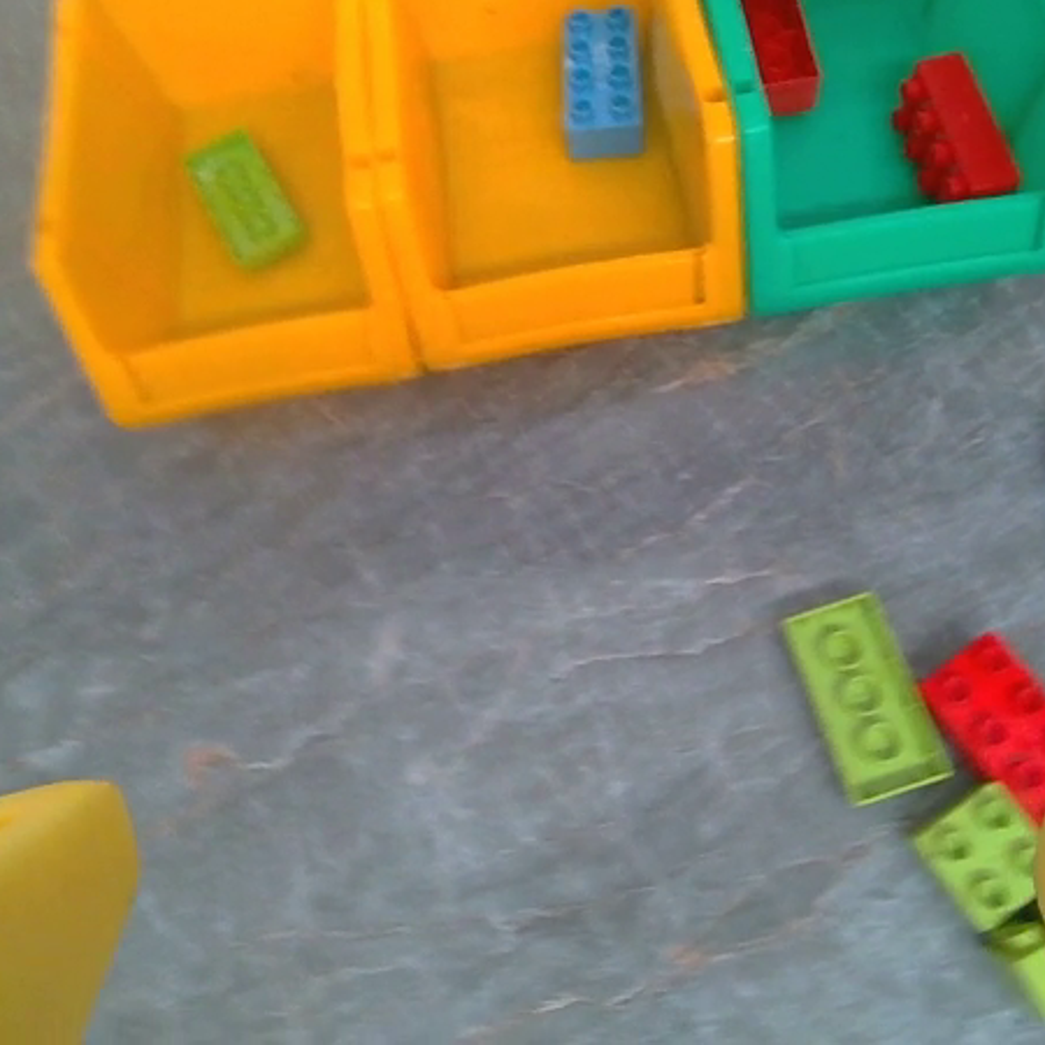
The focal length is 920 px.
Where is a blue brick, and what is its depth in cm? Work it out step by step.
Position in the image: (600, 40)
Edge pixels: (562, 85), (639, 81)
Apparent size = sqrt((639 - 562)**2 + (85 - 81)**2) = 77 px
Actual size ~ 3.2 cm
Depth = focal length * actual size / apparent size = 920 * 3.2 / 77 = 38.2 cm
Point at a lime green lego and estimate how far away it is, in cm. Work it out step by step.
Position in the image: (978, 848)
Edge pixels: (946, 887), (1032, 824)
Apparent size = sqrt((1032 - 946)**2 + (887 - 824)**2) = 107 px
Actual size ~ 3.3 cm
Depth = focal length * actual size / apparent size = 920 * 3.3 / 107 = 28.4 cm
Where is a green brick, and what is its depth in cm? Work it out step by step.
Position in the image: (878, 732)
Edge pixels: (827, 607), (904, 789)
Apparent size = sqrt((904 - 827)**2 + (789 - 607)**2) = 198 px
Actual size ~ 6.4 cm
Depth = focal length * actual size / apparent size = 920 * 6.4 / 198 = 29.7 cm
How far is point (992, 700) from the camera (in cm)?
29.1
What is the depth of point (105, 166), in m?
0.349
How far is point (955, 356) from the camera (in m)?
0.351
